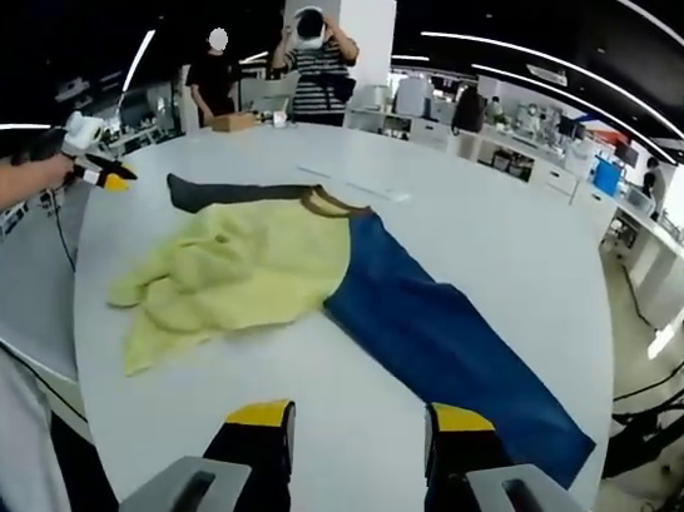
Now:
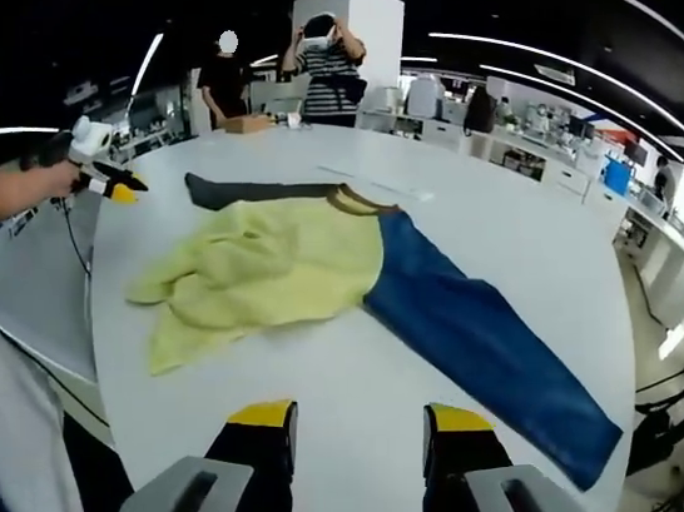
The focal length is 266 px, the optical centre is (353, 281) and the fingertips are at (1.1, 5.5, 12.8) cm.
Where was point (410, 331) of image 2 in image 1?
[367, 335]
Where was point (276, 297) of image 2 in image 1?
[240, 301]
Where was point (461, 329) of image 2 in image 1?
[422, 335]
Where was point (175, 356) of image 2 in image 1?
[147, 358]
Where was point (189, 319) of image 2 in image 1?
[160, 322]
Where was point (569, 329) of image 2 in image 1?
[542, 335]
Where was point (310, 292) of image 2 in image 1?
[275, 296]
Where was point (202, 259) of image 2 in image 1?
[174, 263]
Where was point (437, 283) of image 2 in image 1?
[401, 287]
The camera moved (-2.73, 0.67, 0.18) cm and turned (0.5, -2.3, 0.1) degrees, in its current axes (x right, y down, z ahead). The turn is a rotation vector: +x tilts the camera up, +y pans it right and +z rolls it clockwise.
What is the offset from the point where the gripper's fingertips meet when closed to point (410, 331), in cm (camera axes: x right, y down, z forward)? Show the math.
In image 1: (367, 335)
Lens distortion: small
With the camera's turn undone = (367, 335) rotated by (-0.5, 2.3, -0.1) degrees = (378, 338)
Disparity in x = 378 - 410 = -32 px
Pixels from centre = 378 - 353 = 25 px
Depth = (focal length * move right - pixels from centre * move ahead) / disparity = (266 * (-2.73) - 25 * 0.18) / (-32) = (-726.18 - 4.5) / (-32) = -730.68 / (-32) = 22.8 cm
Right of the camera: about 5.0 cm
Down from the camera: about 4.4 cm
Offset = (right, down, depth) - fingertips = (5.0, 4.4, 22.8) - (1.1, 5.5, 12.8) = (3.9, -1.1, 10.0) cm
Would the fingertips close on that exact spot? no
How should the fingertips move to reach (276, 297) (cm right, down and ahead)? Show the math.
In image 1: (240, 301)
Lens distortion: too large to triangulate
Depth by eye: about 23.2 cm
Right of the camera: about -6.9 cm
Down from the camera: about 1.5 cm
Offset = (right, down, depth) - fingertips = (-6.9, 1.5, 23.2) - (1.1, 5.5, 12.8) = (-8.0, -4.0, 10.4) cm
Would the fingertips close on that exact spot? no
